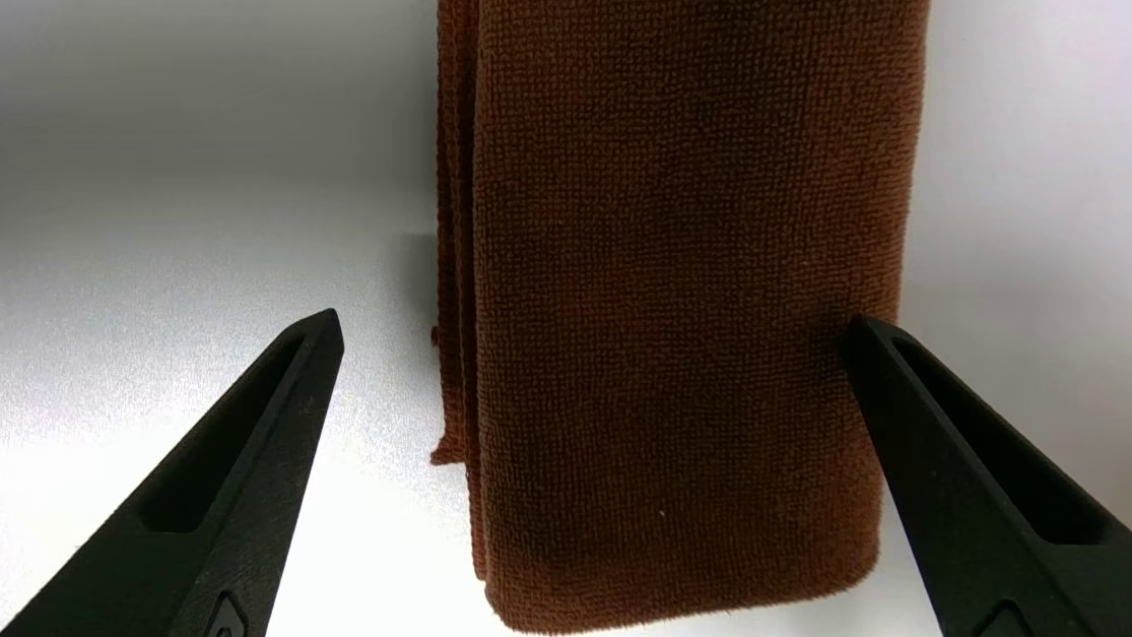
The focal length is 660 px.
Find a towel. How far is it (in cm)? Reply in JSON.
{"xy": [681, 299], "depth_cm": 12.9}
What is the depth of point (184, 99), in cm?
14.2
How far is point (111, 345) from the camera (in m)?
0.156
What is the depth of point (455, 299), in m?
0.153
